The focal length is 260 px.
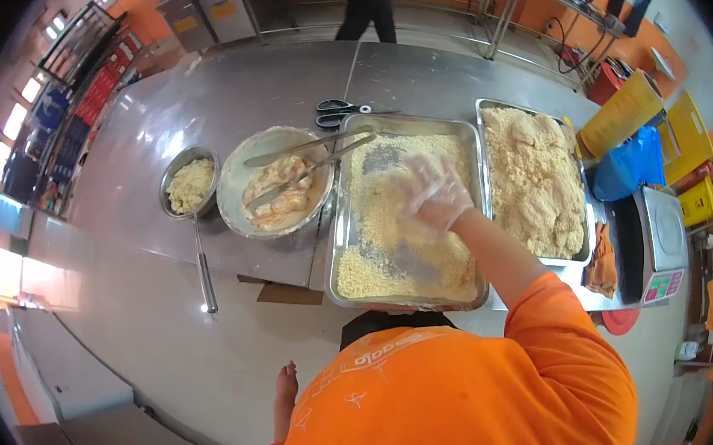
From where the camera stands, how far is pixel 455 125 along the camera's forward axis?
51.7 centimetres

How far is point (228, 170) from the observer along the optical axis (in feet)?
1.574

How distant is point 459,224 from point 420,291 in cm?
14.3

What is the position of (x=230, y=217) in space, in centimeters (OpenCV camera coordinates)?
(-23.6, -1.1, 45.4)

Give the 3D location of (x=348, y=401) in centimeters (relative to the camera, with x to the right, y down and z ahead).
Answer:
(-0.8, 16.7, 20.4)

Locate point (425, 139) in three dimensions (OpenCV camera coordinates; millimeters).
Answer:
(148, -181, 537)

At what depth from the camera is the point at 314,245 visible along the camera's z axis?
19.31 inches

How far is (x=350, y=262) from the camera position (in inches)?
18.36

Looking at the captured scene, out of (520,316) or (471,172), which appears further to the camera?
(471,172)

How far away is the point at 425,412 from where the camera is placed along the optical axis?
0.164 metres

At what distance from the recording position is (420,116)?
1.711ft

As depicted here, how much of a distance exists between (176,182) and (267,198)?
0.834ft

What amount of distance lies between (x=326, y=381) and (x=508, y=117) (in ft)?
1.953

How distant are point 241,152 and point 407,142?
35.2 centimetres

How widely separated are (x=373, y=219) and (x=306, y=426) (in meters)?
0.364

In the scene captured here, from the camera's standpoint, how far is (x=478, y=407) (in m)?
0.148

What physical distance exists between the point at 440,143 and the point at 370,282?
329mm

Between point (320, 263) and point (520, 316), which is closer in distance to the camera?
point (520, 316)

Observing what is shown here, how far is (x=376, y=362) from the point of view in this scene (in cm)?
24.1

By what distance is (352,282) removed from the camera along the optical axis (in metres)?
0.448
